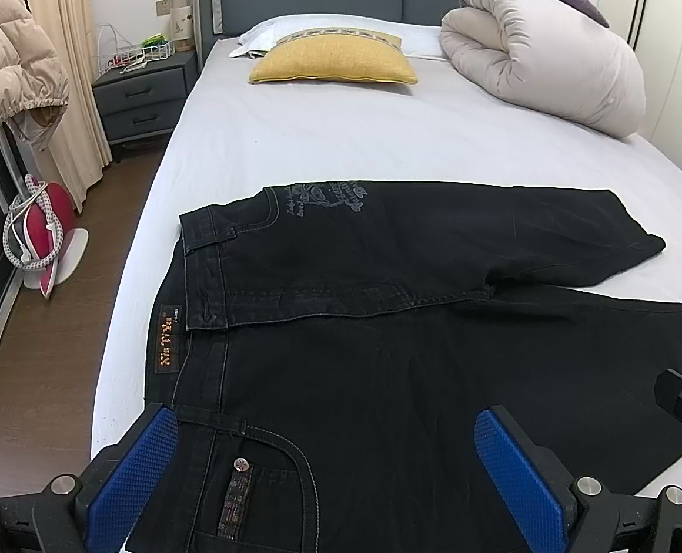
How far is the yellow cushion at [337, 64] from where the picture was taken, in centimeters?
87.1 cm
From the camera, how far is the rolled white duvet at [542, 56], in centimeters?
82.2 cm
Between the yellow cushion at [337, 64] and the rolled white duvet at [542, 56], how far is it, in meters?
0.622 m
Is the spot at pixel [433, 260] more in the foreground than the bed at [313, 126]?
yes
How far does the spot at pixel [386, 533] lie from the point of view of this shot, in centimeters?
19.6 cm
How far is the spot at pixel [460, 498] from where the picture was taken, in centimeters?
21.5 cm
